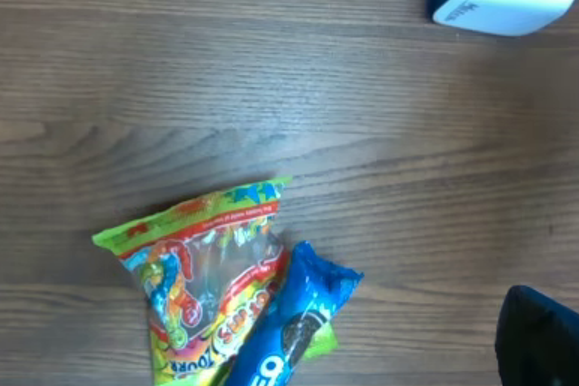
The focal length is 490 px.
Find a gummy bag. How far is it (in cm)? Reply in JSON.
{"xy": [204, 256], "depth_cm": 33.1}
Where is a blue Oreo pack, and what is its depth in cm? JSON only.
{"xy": [320, 281], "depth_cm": 34.1}
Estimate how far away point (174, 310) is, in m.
0.325
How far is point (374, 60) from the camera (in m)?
0.404
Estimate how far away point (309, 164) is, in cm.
39.6
